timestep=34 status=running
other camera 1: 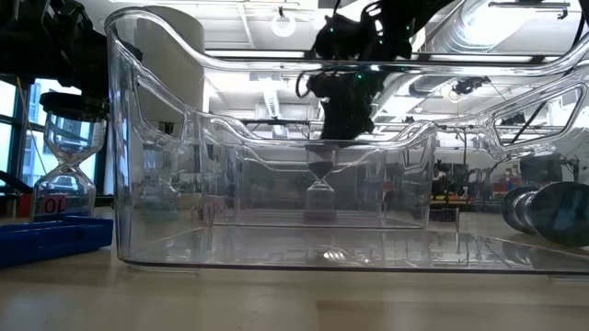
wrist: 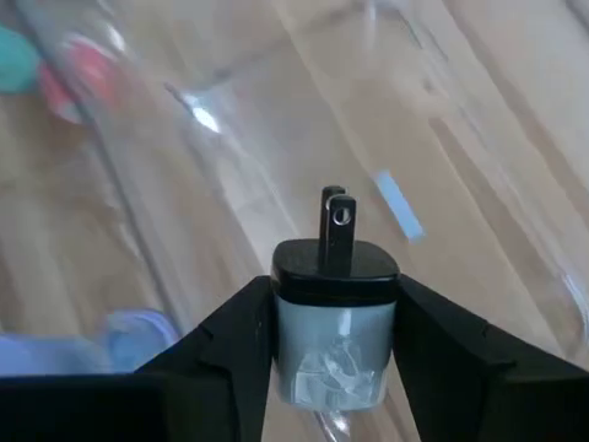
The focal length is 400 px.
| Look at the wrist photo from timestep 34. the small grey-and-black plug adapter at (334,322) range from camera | 8.8 cm |
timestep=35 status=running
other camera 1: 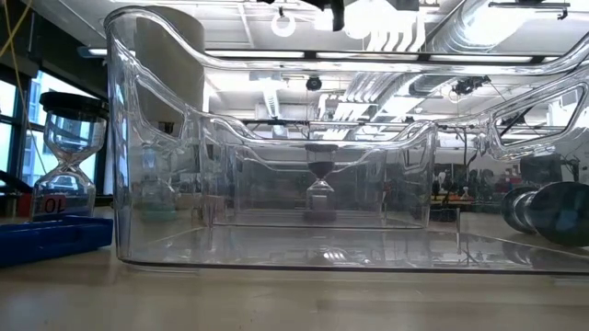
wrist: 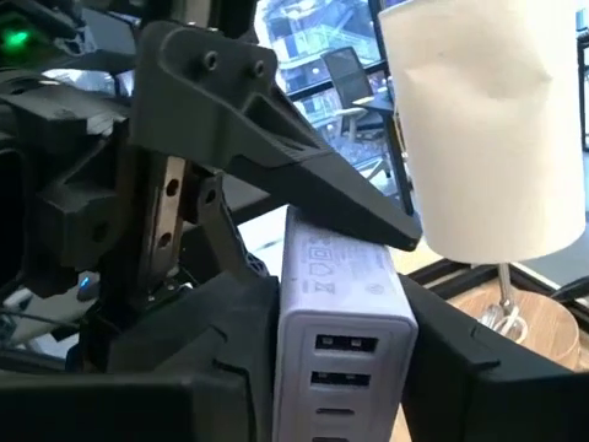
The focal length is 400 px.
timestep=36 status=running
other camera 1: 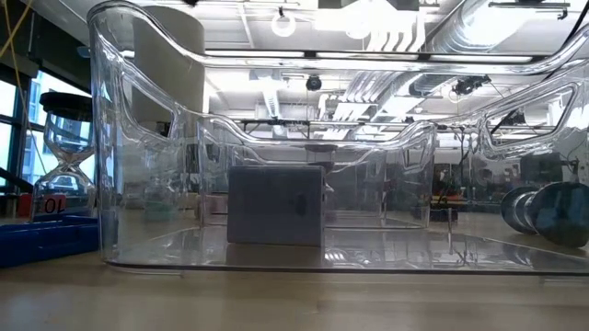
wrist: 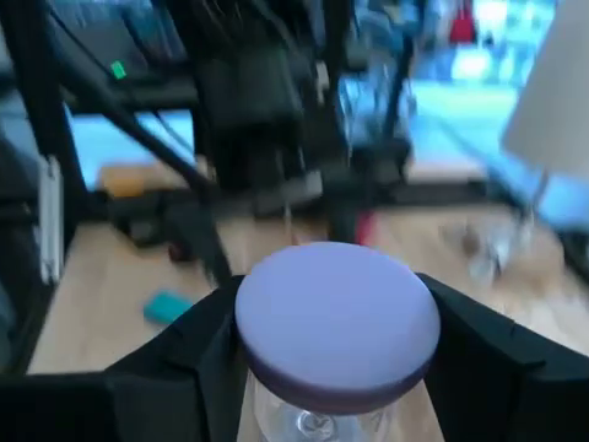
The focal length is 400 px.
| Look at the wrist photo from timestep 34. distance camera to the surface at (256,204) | 22.2 cm |
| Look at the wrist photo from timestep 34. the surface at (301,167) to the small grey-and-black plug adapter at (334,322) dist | 14.5 cm |
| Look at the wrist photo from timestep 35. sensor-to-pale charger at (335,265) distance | 8.8 cm |
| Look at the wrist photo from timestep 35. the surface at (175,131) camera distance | 10.9 cm |
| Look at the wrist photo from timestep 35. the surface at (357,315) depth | 7.2 cm |
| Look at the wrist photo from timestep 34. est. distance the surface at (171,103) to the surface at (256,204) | 8.2 cm |
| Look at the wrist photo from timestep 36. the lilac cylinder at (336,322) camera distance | 8.2 cm |
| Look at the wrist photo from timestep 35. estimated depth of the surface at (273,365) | 8.7 cm |
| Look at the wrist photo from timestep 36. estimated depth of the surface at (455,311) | 8.0 cm |
